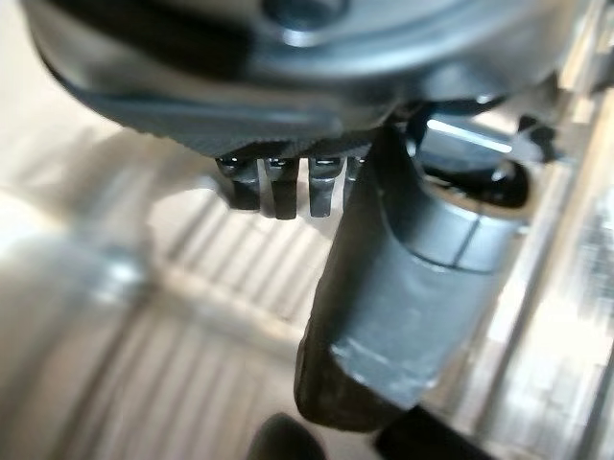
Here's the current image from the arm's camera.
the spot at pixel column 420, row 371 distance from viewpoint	6.7 cm
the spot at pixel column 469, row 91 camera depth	4.8 cm
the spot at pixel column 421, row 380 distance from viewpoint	6.8 cm
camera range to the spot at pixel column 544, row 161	8.4 cm
